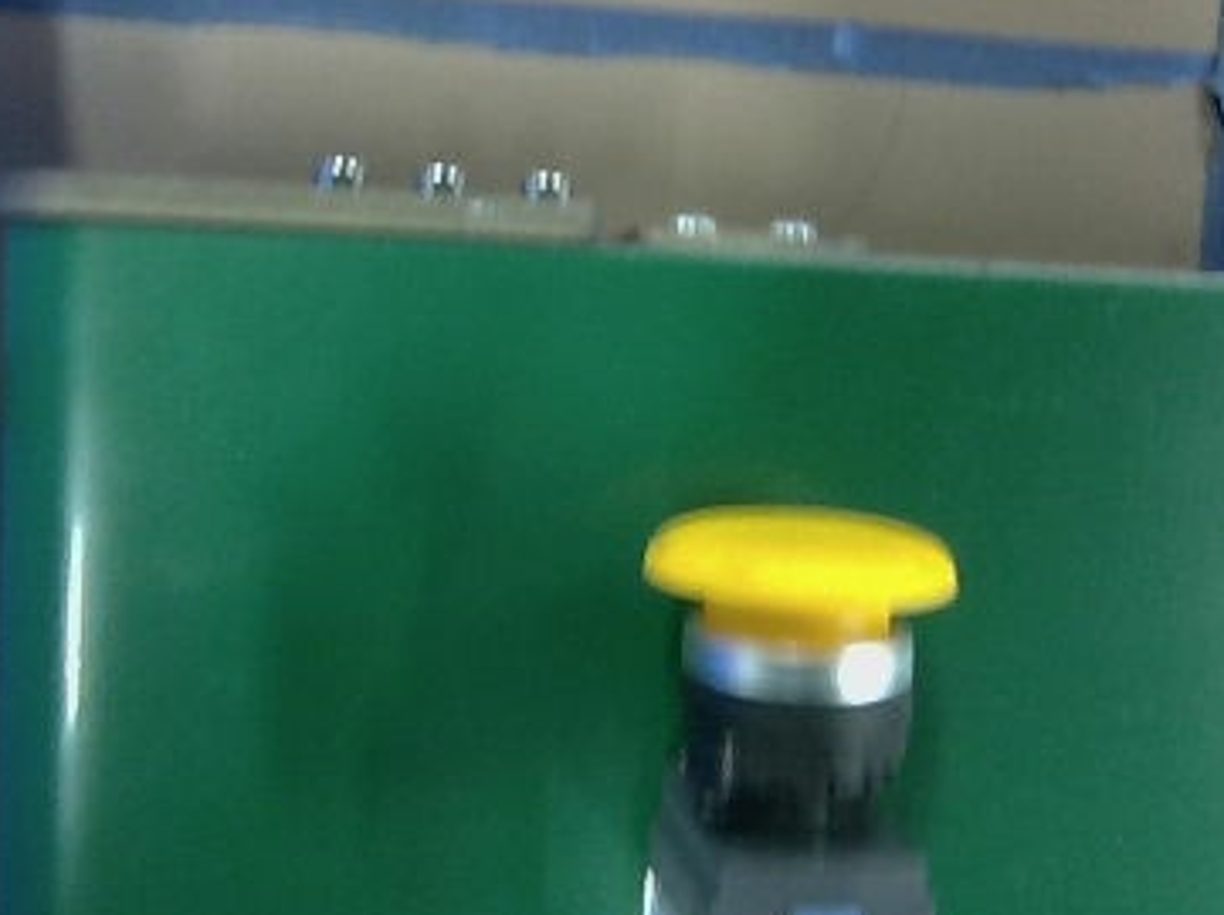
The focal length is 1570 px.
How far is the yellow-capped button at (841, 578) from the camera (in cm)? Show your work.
Physical size ≈ 4.4 cm
Edges: (645, 569), (956, 584)
Size in pixels = √((956 − 645)² + (584 − 569)²) = 311 px
Depth = focal length × physical size / size in pixels = 1570 × 4.4 / 311 = 22.2 cm
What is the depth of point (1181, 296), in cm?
22.6
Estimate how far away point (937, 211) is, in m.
0.294
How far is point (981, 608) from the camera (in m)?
0.224
